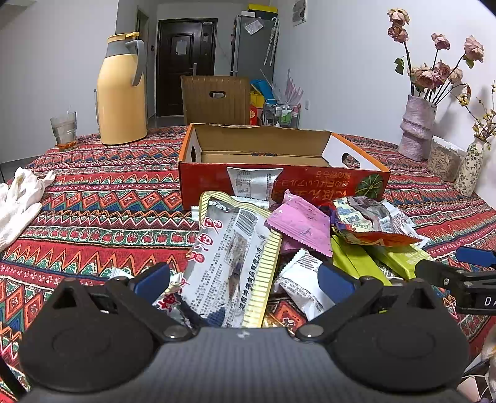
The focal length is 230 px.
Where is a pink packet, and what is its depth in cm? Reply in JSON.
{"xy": [301, 226], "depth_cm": 23.4}
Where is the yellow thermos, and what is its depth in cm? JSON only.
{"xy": [121, 93], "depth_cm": 47.8}
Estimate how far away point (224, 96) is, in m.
1.164
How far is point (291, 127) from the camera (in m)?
2.133
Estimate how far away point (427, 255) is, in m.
0.194
